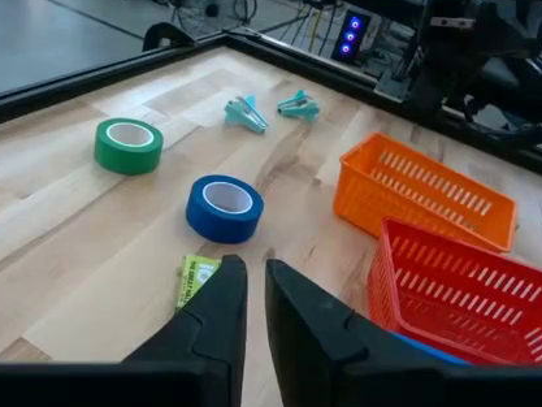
the blue roll at 224,208 offset from gripper (L/R): Left by 0.6 cm
depth of the blue roll at 224,208: 35.3 cm
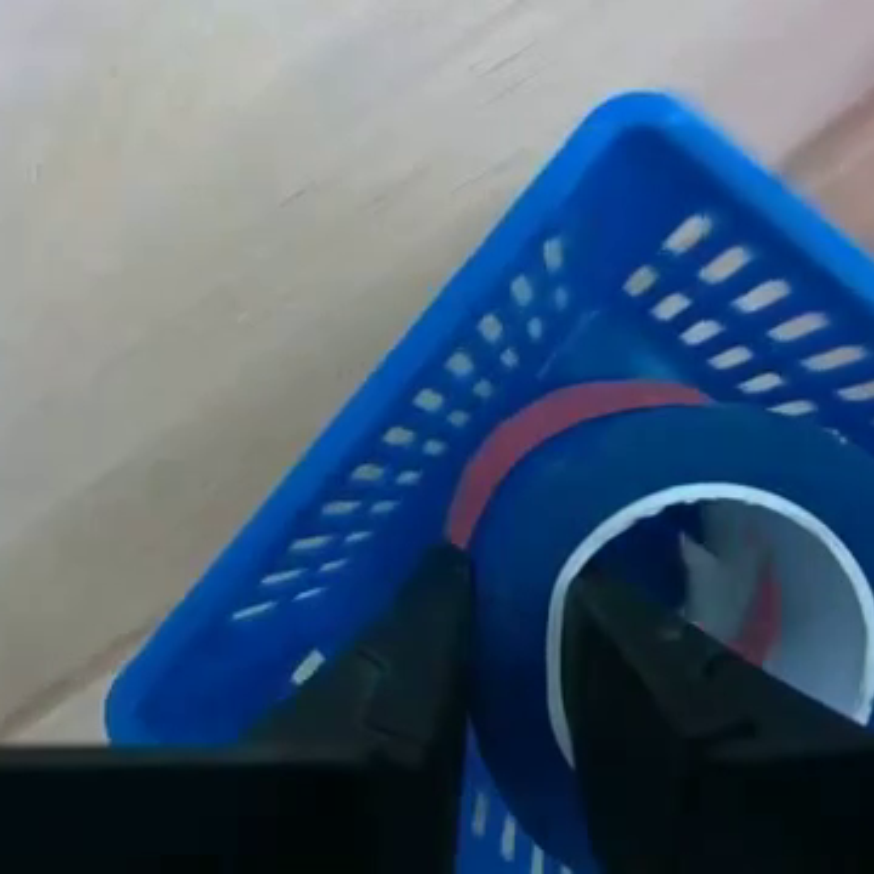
the blue basket at 382,525 offset from gripper (L/R): Left by 2.2 cm
depth of the blue basket at 382,525: 16.4 cm
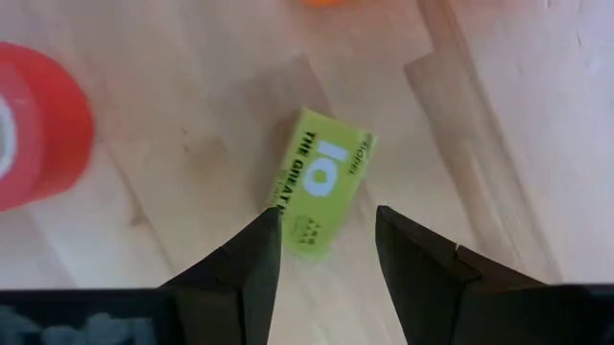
the yellow-green block offset from gripper (L/R): Left by 0.4 cm
depth of the yellow-green block: 11.8 cm
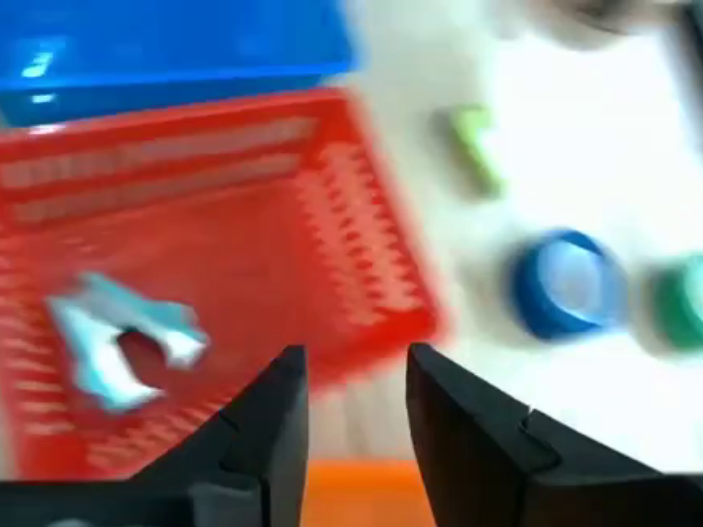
the pale blue stapler remover at 99,355 offset from gripper (L/R): Left by 9.5 cm
depth of the pale blue stapler remover at 99,355: 20.0 cm
